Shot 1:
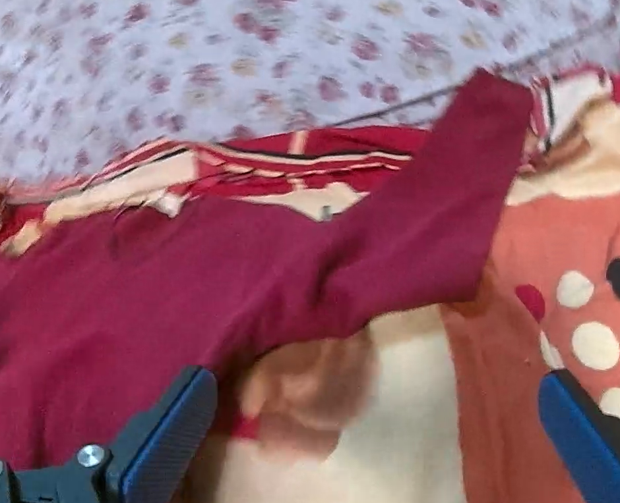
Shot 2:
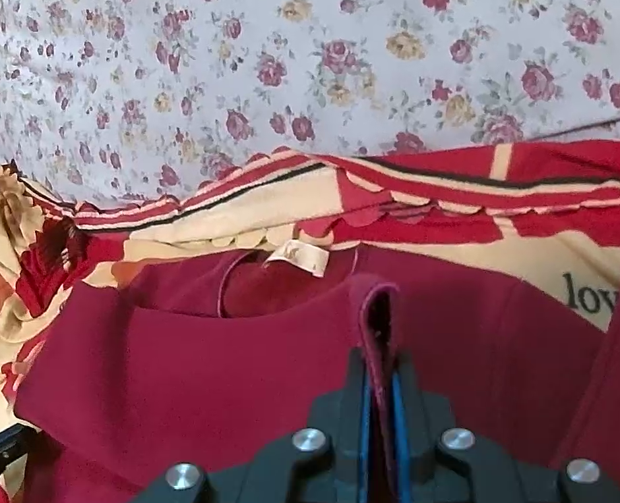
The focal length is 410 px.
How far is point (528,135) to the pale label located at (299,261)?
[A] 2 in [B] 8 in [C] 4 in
B
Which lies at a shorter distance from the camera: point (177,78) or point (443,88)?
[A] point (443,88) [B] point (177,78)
A
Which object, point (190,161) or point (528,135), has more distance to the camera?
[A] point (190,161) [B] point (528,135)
A
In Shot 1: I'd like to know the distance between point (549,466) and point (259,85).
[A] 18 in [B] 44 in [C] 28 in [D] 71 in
A
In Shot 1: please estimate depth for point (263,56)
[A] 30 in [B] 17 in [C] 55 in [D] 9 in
B
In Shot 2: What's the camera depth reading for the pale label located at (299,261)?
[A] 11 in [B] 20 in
A
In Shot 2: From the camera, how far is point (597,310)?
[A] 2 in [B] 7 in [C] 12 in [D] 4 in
B
